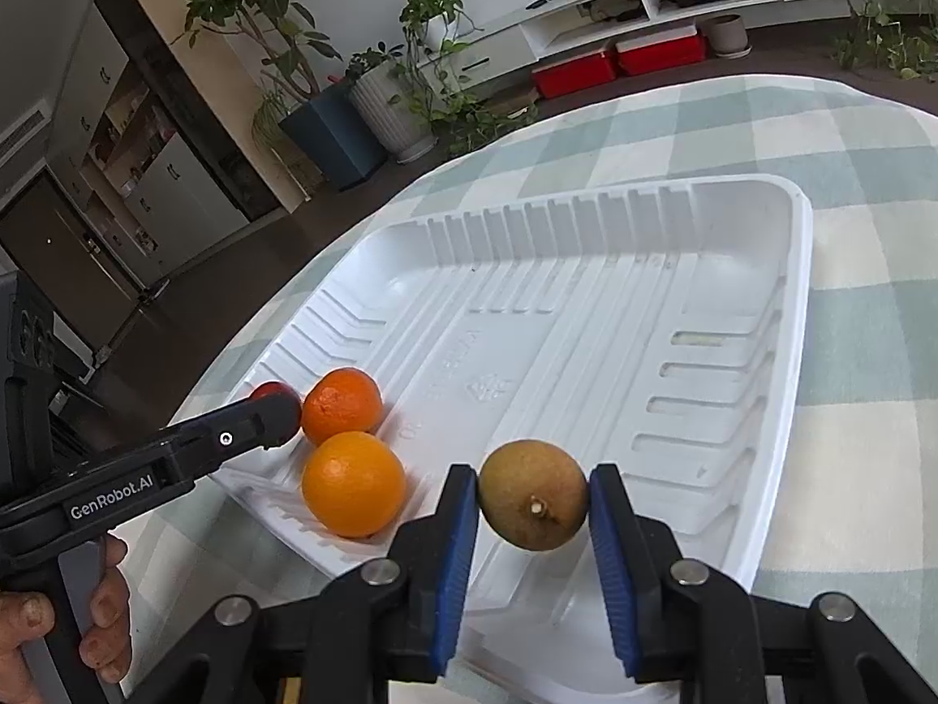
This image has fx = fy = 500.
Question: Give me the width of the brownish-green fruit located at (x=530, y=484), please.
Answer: 1.0 in.

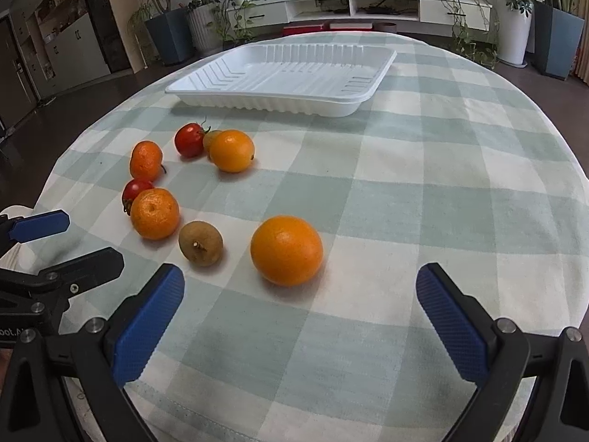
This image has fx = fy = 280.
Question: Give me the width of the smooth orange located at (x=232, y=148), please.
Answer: 1.4 in.

